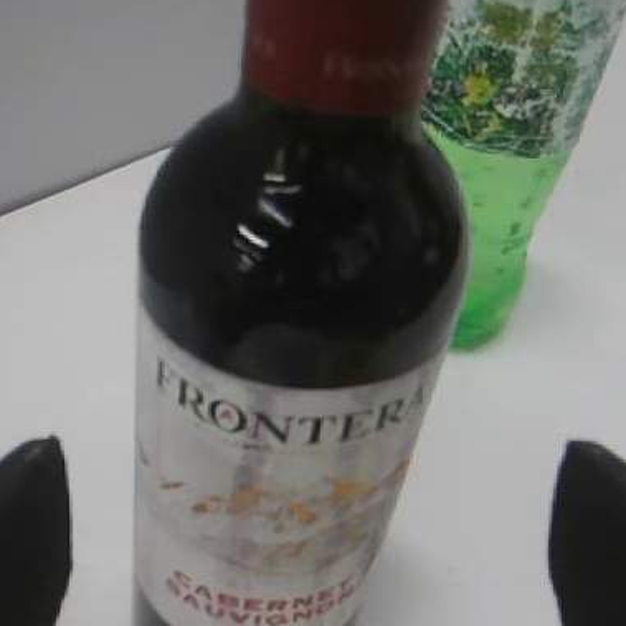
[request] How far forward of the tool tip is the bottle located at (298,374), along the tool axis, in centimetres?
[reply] approximately 1.0 centimetres
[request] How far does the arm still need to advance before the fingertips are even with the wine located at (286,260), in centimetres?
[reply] approximately 1.1 centimetres
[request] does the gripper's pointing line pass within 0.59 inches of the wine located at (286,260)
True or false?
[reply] false
